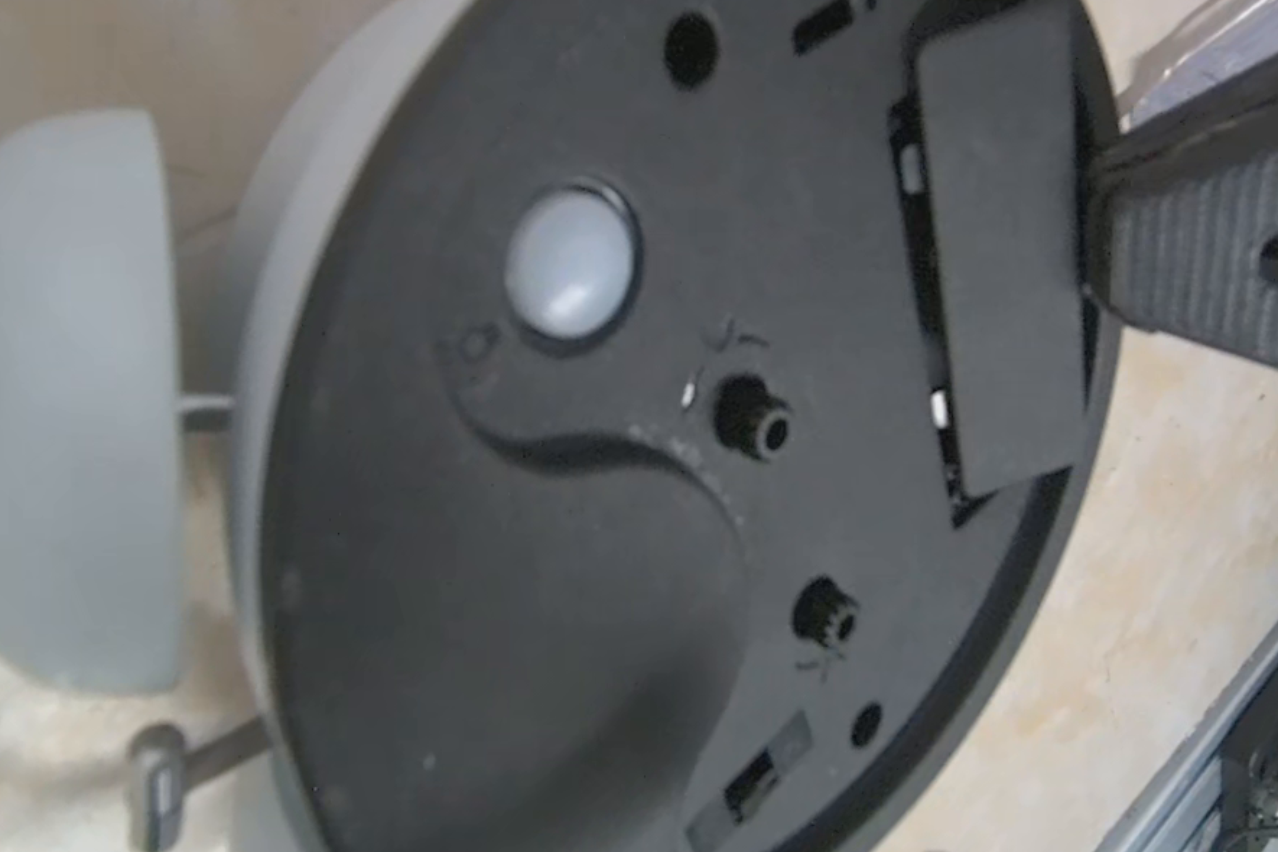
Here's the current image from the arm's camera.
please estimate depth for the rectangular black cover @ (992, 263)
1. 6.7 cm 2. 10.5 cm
2.
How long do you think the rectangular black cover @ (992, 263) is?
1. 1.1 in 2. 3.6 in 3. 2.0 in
3.
